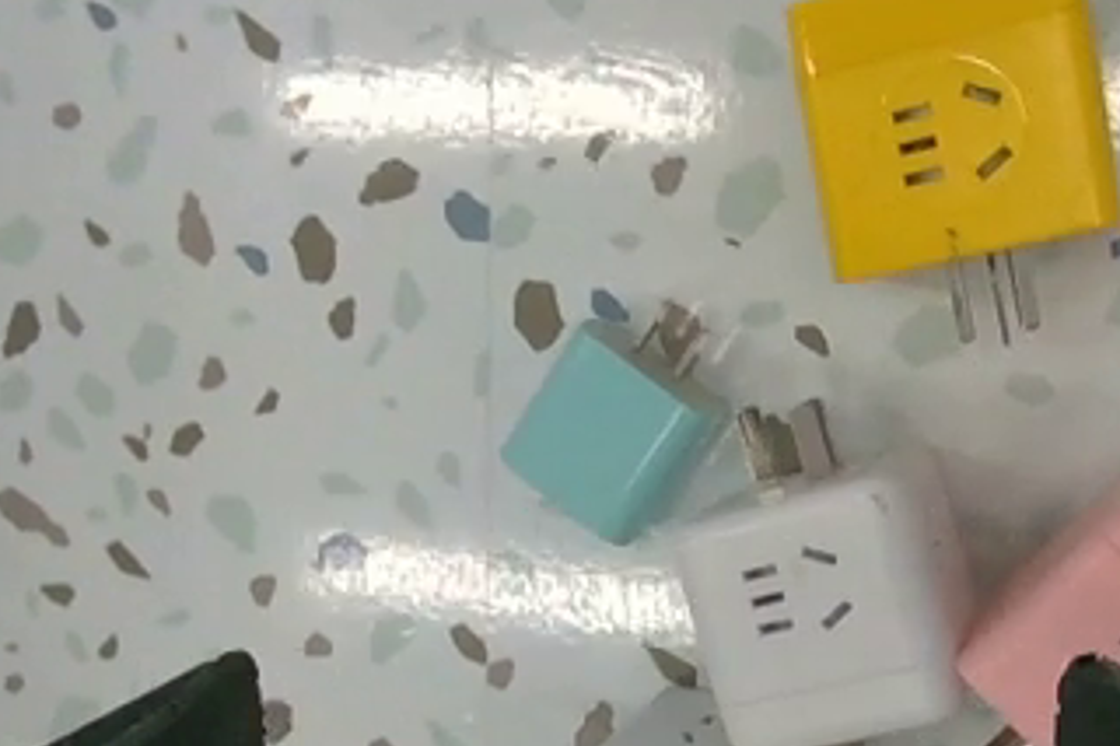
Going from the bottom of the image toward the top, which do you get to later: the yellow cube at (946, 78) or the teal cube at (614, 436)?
the yellow cube
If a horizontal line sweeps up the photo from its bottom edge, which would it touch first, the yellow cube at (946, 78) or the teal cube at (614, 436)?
the teal cube
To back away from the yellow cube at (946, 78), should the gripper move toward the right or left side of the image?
left
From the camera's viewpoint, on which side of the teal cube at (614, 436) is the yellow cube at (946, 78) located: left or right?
right
